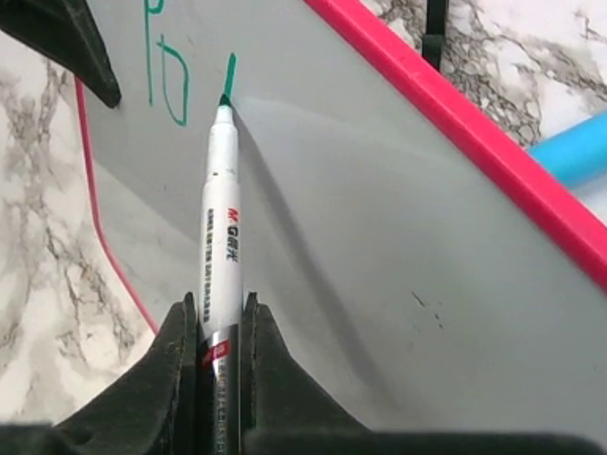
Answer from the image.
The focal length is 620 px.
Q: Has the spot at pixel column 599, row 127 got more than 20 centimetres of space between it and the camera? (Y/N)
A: Y
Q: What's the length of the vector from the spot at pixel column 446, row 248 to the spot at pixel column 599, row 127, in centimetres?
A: They're about 29.3 centimetres apart.
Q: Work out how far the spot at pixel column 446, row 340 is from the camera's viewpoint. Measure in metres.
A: Looks like 0.145 metres.
